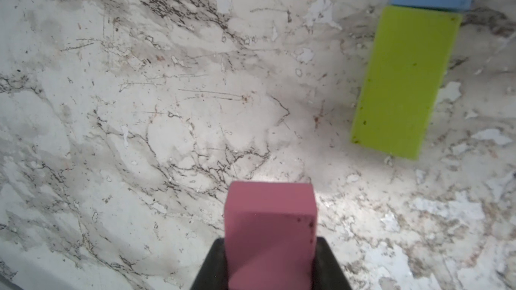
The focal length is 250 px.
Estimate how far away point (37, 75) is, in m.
0.218
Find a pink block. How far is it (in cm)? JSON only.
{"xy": [270, 211], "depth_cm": 7.7}
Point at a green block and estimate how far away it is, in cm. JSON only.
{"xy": [415, 35], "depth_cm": 10.7}
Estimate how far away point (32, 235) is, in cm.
26.2
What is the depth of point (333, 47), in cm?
13.4
